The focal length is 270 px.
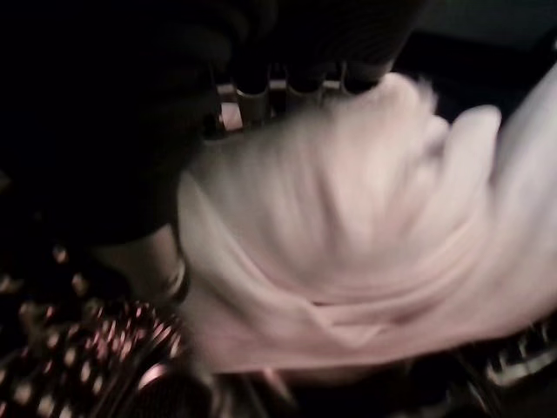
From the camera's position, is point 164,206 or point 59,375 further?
point 59,375

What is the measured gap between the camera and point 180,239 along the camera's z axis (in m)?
0.091

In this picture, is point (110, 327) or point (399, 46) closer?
point (399, 46)

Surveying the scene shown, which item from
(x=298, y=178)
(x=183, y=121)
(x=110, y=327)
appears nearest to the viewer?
(x=183, y=121)

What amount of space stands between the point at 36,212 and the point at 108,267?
62 millimetres

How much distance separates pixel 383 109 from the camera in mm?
94

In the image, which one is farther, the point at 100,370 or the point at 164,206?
the point at 100,370

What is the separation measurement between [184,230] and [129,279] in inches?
0.88

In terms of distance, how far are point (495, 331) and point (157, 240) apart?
140 mm

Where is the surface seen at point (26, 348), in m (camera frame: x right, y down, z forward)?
(-0.097, 0.051, 0.111)

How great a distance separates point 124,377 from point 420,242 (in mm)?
139

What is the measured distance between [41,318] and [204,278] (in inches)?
3.03

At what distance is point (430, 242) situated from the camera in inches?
3.94

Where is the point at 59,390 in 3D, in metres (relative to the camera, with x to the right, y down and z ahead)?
(-0.086, 0.070, 0.114)

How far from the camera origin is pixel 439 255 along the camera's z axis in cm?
10.2

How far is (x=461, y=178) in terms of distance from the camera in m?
0.099

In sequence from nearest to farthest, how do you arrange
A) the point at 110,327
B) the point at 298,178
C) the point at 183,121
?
the point at 183,121 < the point at 298,178 < the point at 110,327

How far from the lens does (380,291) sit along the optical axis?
0.342ft

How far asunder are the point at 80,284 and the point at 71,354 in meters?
0.030

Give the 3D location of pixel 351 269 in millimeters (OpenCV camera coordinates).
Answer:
(31, 17, 99)

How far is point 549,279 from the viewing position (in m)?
0.121

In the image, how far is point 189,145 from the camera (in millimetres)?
73

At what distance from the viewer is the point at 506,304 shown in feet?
0.384
